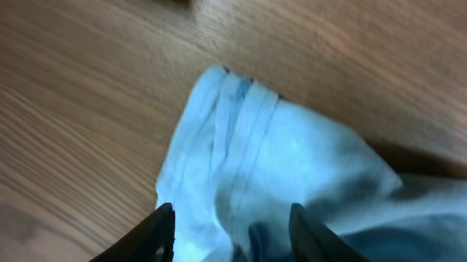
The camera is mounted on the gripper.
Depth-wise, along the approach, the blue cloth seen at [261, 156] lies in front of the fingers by 0.041 m.
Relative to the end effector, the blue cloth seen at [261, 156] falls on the right.
